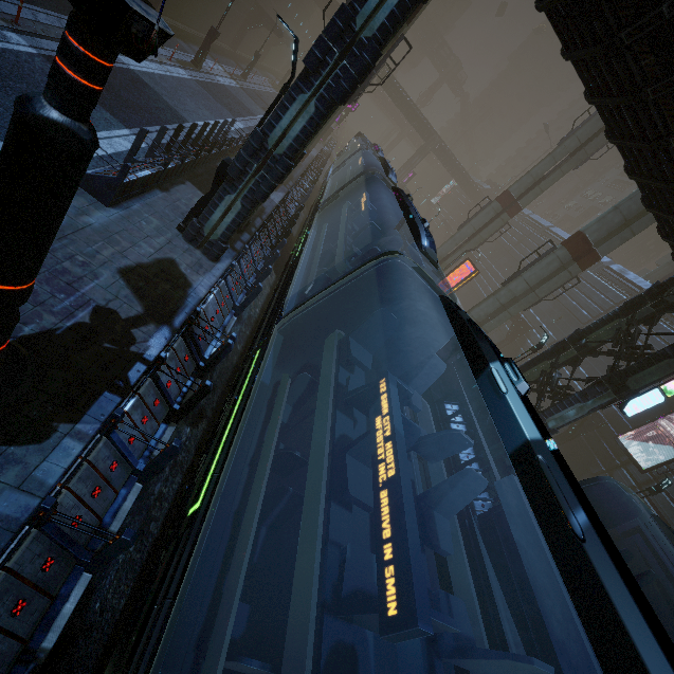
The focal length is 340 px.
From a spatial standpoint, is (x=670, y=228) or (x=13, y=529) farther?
(x=670, y=228)

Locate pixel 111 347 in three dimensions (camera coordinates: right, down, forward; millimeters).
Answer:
(-4136, 193, 6206)

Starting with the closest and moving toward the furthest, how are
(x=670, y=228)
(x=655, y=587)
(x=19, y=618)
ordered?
(x=19, y=618) < (x=670, y=228) < (x=655, y=587)

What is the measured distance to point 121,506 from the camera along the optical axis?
15.5ft

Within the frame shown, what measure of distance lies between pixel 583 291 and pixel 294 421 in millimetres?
35599

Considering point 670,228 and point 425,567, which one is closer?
point 425,567

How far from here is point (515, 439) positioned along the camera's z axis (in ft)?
9.15

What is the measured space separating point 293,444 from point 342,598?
3760 mm

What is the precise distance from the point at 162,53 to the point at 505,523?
87.5ft

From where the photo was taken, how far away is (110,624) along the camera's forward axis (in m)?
4.67

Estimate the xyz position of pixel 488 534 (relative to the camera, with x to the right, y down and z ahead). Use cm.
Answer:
(357, 467, 801)

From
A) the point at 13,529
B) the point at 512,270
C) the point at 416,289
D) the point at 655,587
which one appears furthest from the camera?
the point at 512,270

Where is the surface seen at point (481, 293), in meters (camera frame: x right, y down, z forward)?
(18.40, -5.53, 43.07)

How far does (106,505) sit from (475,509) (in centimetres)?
1154

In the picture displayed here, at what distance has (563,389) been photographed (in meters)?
14.1

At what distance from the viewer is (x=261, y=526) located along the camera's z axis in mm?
4321

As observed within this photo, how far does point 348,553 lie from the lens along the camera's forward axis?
270 centimetres

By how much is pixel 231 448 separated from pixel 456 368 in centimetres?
2013

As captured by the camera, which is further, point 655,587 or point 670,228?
point 655,587

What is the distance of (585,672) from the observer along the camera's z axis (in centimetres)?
265

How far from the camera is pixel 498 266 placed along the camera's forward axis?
1745 inches

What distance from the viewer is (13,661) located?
324 centimetres

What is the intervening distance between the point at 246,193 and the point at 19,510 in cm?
775
